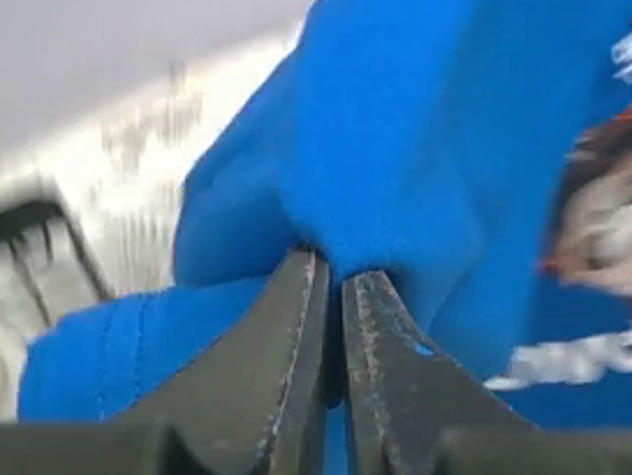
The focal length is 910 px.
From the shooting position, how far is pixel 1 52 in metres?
0.561

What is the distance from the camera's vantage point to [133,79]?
0.649 metres

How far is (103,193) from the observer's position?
0.604 metres

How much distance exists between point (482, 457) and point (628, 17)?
0.267 metres

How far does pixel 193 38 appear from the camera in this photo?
656 mm

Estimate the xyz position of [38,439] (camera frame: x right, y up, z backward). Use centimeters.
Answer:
(-1.0, -0.8, -3.5)

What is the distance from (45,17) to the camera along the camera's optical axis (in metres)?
0.560

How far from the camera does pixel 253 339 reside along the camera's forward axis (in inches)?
4.07

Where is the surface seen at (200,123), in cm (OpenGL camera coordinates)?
(-8.0, 8.0, -63.3)

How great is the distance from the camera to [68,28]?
0.578 metres

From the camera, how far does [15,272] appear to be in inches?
22.11

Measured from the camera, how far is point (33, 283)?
1.841 feet

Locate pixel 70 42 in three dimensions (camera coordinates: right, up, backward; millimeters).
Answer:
(-160, 127, -588)
